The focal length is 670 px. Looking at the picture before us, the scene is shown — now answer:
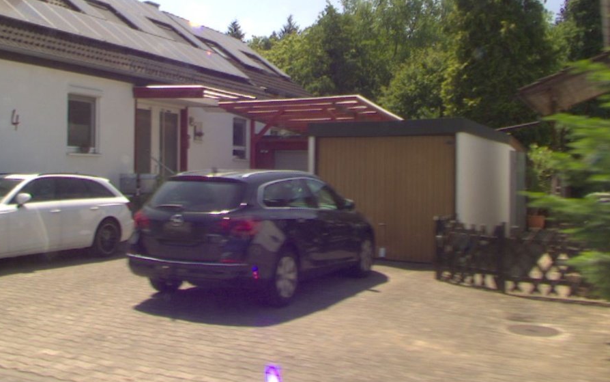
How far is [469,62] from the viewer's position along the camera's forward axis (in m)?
25.0

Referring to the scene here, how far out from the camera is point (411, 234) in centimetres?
1203

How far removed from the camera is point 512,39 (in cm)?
2385

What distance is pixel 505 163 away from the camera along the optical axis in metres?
15.9

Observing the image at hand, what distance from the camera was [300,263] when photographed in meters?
7.90

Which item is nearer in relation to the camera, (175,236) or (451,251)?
(175,236)

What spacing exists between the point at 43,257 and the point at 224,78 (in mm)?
10632

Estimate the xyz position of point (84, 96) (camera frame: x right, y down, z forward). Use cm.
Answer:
(-486, -198, 1423)

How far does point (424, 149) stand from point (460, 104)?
14.2 meters

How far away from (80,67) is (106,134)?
1.71m

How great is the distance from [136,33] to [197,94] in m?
4.33

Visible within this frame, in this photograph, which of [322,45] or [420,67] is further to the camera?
[322,45]

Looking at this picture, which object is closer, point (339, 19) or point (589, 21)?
point (589, 21)

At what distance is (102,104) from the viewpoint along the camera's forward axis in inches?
577

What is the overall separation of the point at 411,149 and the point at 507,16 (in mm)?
14591

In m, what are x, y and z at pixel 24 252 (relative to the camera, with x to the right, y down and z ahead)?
(-4.29, 0.91, 9.90)

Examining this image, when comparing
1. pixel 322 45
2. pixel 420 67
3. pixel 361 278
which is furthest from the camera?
pixel 322 45

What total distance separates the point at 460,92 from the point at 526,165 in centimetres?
637

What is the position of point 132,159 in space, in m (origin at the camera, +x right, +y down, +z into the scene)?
(-4.16, -0.72, 15.67)

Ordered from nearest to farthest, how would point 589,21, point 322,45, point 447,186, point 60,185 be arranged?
point 60,185
point 447,186
point 589,21
point 322,45

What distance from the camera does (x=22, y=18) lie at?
13.1 meters

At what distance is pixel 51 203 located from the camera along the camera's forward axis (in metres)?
10.4

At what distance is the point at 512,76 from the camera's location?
80.0 ft
